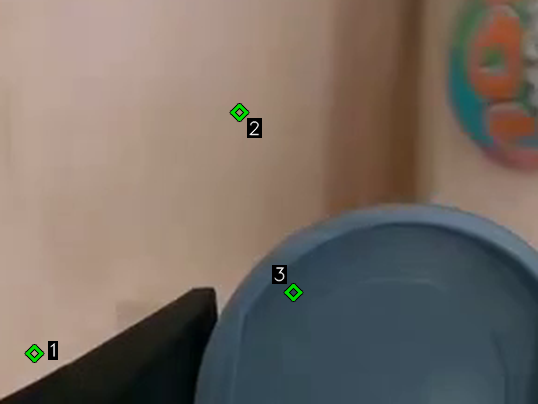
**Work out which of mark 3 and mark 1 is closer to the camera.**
mark 3

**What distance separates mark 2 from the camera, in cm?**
20.1

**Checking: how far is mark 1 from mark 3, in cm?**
13.5

